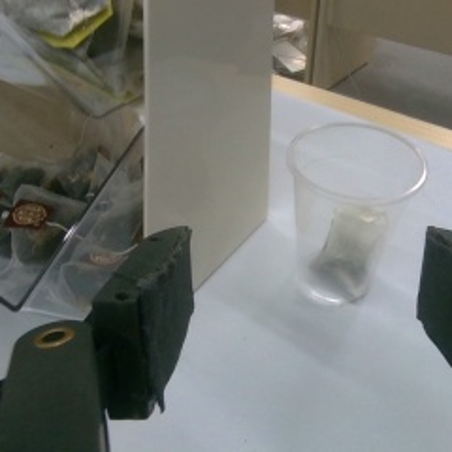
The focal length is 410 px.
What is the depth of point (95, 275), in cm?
20.0
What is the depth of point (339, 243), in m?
0.213
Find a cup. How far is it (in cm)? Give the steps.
Position in the image: (356, 164)
Edges: (353, 123), (367, 290)
Size in pixels = √((367 - 353)² + (290 - 123)²) = 168 px
Actual size ≈ 10.0 cm
Depth = focal length · actual size / size in pixels = 410 · 10.0 / 168 = 24.4 cm
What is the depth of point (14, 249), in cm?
20.4
